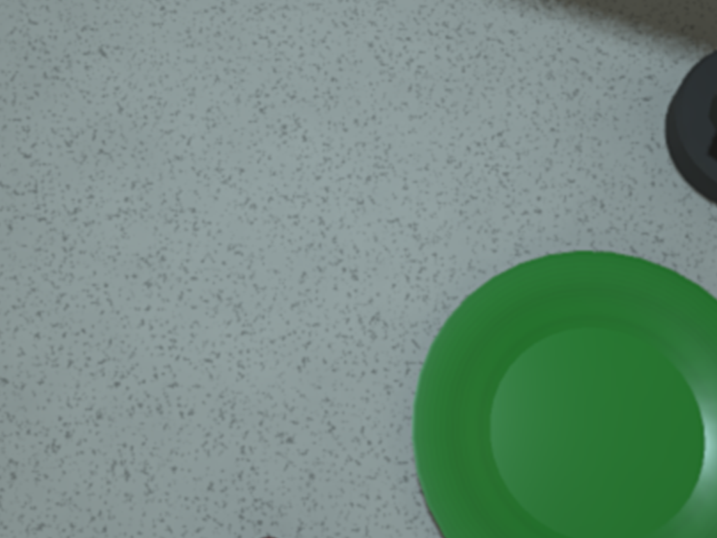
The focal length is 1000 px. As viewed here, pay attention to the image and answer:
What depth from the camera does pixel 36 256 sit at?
731mm

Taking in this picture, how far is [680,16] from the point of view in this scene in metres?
0.797

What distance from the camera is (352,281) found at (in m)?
0.725

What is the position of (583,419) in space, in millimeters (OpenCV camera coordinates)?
(156, 105, 687)

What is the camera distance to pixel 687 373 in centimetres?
69.7

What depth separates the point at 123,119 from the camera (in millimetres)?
767

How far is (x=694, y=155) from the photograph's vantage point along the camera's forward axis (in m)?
0.721

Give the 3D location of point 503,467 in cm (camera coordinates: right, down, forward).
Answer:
(9.9, 13.6, 67.7)

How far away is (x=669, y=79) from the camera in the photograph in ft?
2.556

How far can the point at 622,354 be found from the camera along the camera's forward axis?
0.703 m

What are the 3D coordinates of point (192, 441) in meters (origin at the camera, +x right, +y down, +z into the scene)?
(-0.114, 0.118, 0.687)

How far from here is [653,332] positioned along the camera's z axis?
2.313 ft
